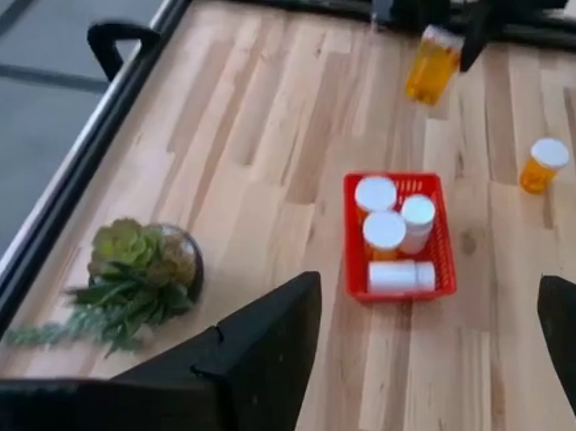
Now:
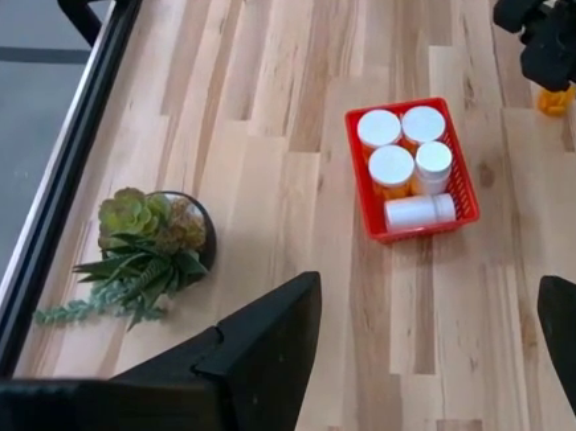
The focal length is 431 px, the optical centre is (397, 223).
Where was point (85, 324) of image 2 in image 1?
[56, 349]
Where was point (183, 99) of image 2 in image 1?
[190, 140]
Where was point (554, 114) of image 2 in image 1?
[535, 192]
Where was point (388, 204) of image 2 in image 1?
[373, 265]
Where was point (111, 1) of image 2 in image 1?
[137, 43]
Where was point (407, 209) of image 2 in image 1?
[390, 273]
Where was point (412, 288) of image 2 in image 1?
[389, 345]
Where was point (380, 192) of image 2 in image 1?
[369, 252]
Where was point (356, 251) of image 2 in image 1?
[339, 303]
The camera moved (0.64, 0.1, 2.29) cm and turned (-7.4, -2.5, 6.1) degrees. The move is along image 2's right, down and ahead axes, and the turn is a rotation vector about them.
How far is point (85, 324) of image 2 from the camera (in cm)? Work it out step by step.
Same point in image 1: (56, 349)
Lens distortion: small
With the camera's turn undone = (56, 349) rotated by (7.4, 2.5, -6.1) degrees = (107, 320)
Parallax in x = 107 - 85 = 22 px
Pixels from centre = 107 - 397 = -290 px
Depth = (focal length * move right - pixels from centre * move ahead) / parallax = (431 * 0.64 - (-290) * 2.29) / 22 = (275.84 - (-664.1)) / 22 = 939.94 / 22 = 42.7 cm
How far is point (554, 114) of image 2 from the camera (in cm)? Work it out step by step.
Same point in image 1: (535, 192)
Lens distortion: small
With the camera's turn undone = (535, 192) rotated by (7.4, 2.5, -6.1) degrees = (552, 118)
Parallax in y = 118 - 114 = 4 px, too small to triangulate
Estimated depth: about 54.2 cm
